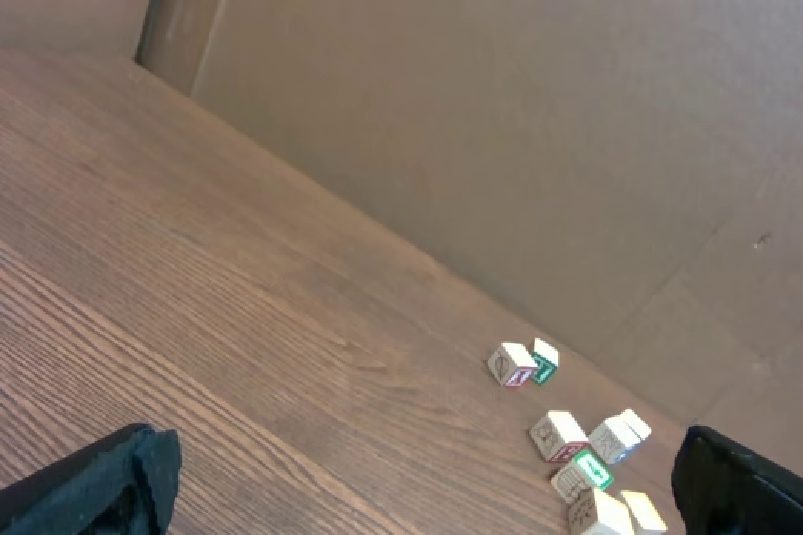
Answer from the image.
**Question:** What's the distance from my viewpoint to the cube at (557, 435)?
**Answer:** About 16.2 in

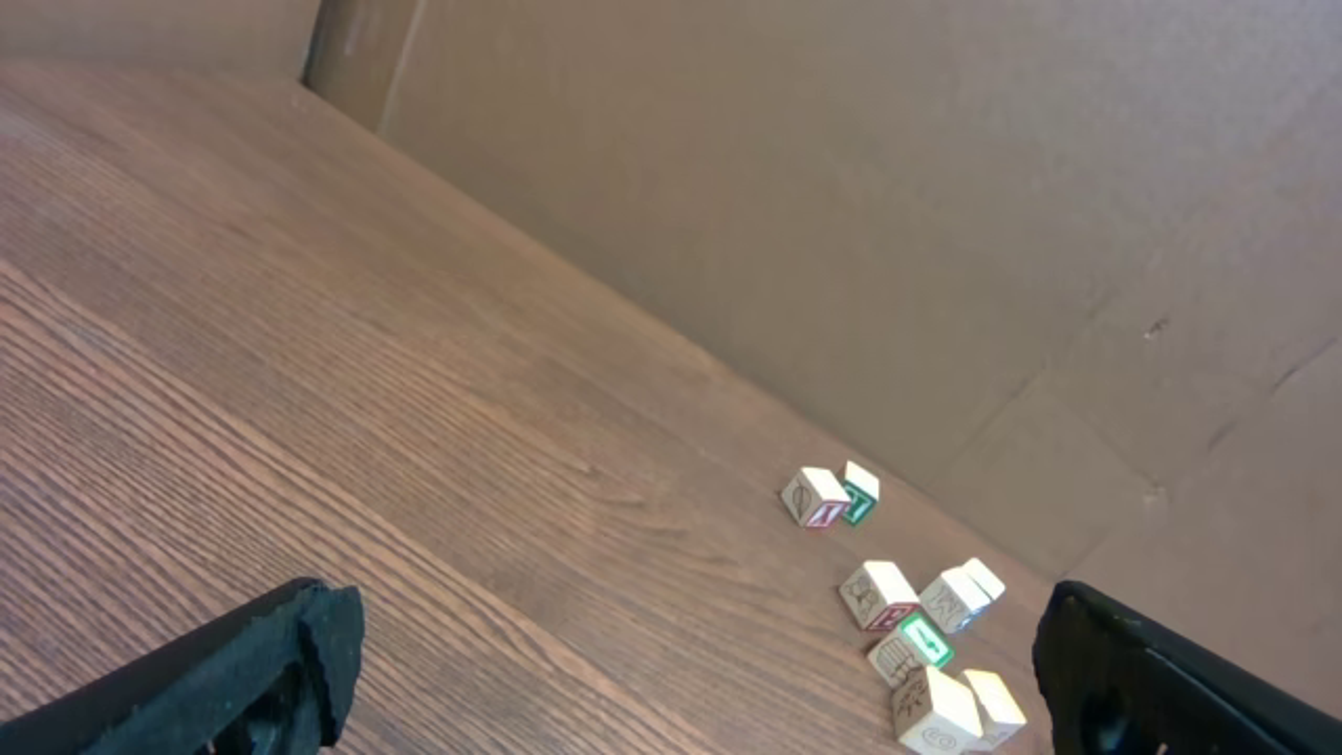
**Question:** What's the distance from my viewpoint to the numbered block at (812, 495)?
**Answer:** About 18.5 in

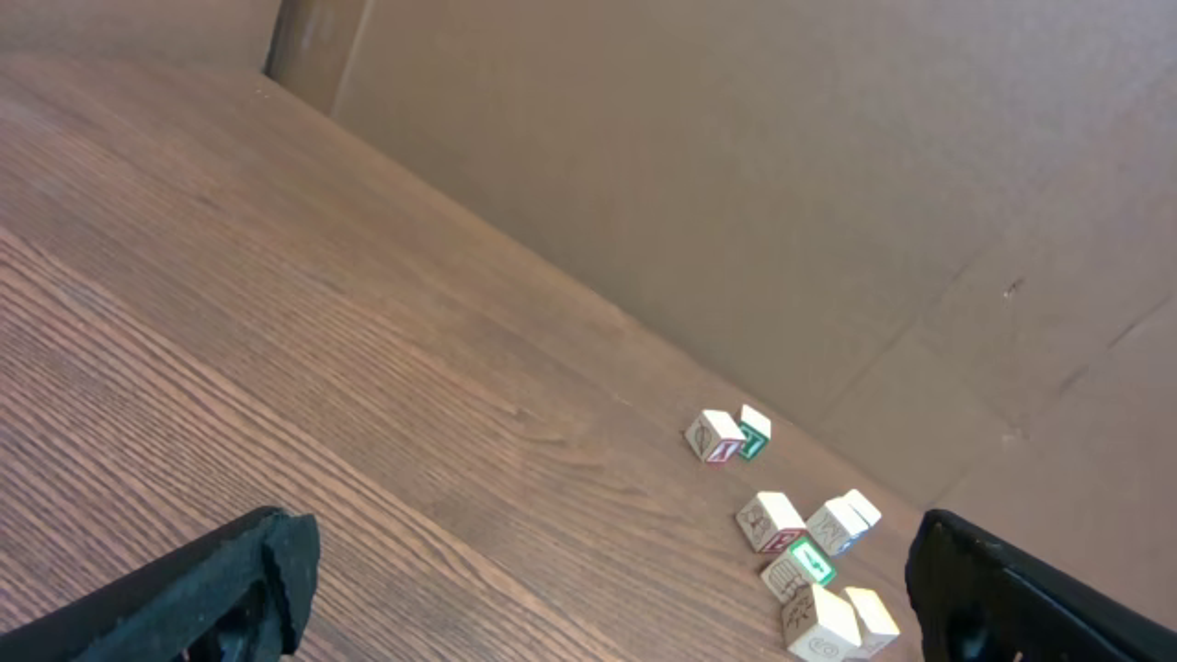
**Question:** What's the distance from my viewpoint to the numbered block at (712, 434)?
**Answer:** About 18.5 in

